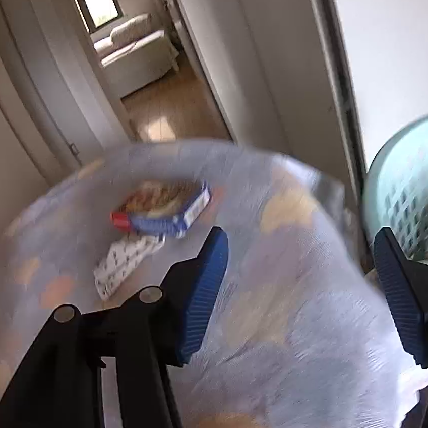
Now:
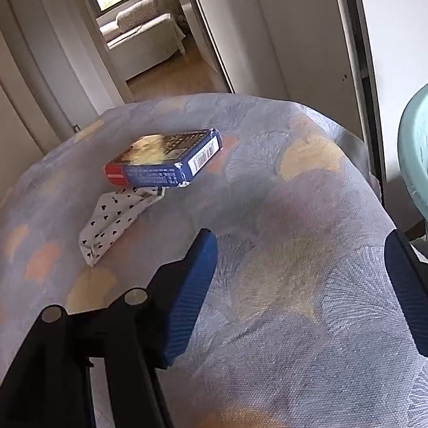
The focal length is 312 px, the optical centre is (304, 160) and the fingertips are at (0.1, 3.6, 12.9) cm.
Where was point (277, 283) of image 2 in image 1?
[258, 318]
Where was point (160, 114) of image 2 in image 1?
[156, 159]
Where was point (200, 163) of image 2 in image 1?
[194, 215]
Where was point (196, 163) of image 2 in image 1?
[191, 215]
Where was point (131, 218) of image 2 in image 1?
[137, 261]
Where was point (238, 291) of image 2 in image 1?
[228, 323]
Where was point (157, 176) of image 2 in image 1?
[158, 226]
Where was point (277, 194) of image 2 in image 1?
[258, 245]
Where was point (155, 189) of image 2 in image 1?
[157, 237]
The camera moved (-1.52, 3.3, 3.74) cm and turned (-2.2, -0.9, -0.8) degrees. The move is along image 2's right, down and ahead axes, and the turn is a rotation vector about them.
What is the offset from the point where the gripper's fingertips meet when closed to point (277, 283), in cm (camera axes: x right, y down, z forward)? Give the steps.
Same point in image 1: (258, 318)
Lens distortion: too large to triangulate
Depth ≈ 14.9 cm
Right of the camera ≈ -1.4 cm
Down from the camera ≈ 6.2 cm
From the fingertips = (right, down, depth) - fingertips = (-1.4, 6.2, 14.9) - (0.1, 3.6, 12.9) = (-1.5, 2.6, 2.0) cm
Between the fingers? no
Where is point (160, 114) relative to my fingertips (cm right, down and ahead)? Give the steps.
Same point in image 1: (156, 159)
Lens distortion: too large to triangulate
Depth ≈ 32.1 cm
Right of the camera ≈ -16.2 cm
Down from the camera ≈ -5.2 cm
From the fingertips = (right, down, depth) - fingertips = (-16.2, -5.2, 32.1) - (0.1, 3.6, 12.9) = (-16.3, -8.8, 19.2) cm
Between the fingers? no
